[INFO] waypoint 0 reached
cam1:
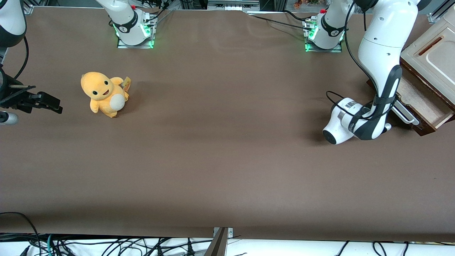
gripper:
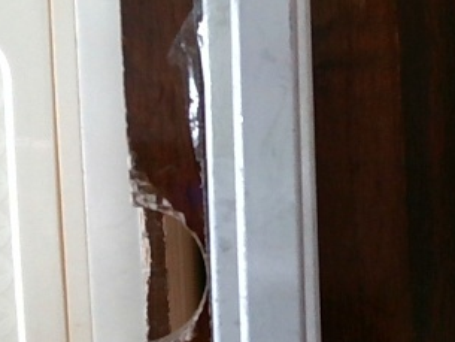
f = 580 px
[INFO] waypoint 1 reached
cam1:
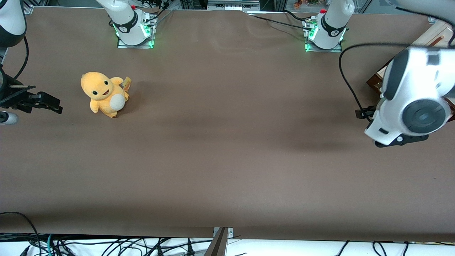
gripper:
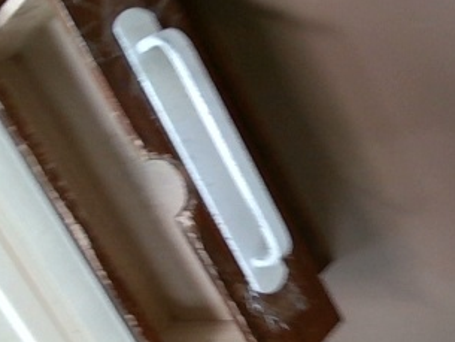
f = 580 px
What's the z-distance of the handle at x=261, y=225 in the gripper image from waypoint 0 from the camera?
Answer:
roughly 0.132 m
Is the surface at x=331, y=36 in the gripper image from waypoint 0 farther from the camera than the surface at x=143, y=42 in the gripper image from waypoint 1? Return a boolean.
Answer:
false
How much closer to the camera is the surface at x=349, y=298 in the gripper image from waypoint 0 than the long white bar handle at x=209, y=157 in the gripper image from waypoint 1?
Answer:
0.222 m
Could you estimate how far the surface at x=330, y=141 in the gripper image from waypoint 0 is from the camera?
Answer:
roughly 0.164 m
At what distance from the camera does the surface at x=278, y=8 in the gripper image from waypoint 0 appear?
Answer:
roughly 0.128 m
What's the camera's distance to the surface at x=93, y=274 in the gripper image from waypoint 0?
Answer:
roughly 0.302 m
